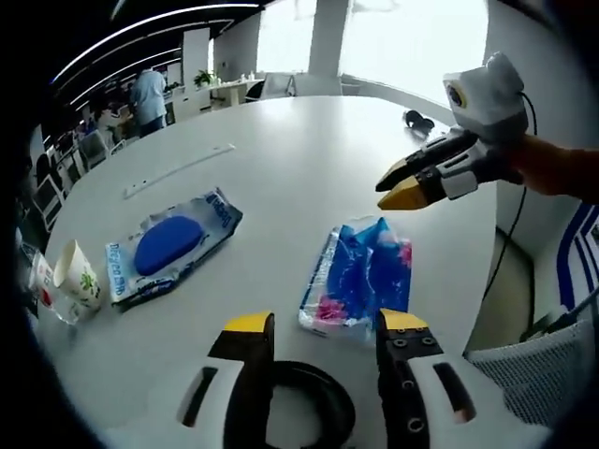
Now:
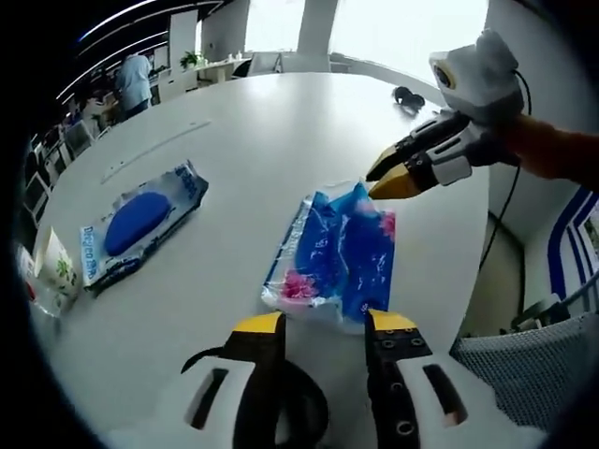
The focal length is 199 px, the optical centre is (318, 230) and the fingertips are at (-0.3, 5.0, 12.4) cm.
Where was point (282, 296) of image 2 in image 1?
[316, 318]
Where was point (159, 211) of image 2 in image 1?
[192, 237]
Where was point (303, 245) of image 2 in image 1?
[333, 273]
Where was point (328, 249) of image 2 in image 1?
[356, 276]
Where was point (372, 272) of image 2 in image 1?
[392, 295]
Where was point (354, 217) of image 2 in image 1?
[377, 249]
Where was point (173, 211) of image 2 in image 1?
[207, 238]
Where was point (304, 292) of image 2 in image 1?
[336, 314]
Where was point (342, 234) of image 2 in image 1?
[367, 264]
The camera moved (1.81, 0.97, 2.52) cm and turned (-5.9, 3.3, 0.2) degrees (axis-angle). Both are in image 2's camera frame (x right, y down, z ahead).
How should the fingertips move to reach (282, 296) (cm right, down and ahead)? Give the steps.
Match in image 1: (316, 318)
Lens distortion: too large to triangulate
Depth by eye ≈ 15.1 cm
Right of the camera ≈ -2.9 cm
Down from the camera ≈ 5.3 cm
From the fingertips = (right, down, depth) - fingertips = (-2.9, 5.3, 15.1) - (-0.3, 5.0, 12.4) = (-2.6, 0.3, 2.7) cm
If I closed now, would that point be between the fingertips? no
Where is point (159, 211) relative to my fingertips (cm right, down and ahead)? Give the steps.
Match in image 1: (192, 237)
Lens distortion: too large to triangulate
Depth by eye ≈ 17.8 cm
Right of the camera ≈ -18.8 cm
Down from the camera ≈ -2.2 cm
From the fingertips = (right, down, depth) - fingertips = (-18.8, -2.2, 17.8) - (-0.3, 5.0, 12.4) = (-18.5, -7.2, 5.4) cm
If I closed now, would that point be between the fingertips? no
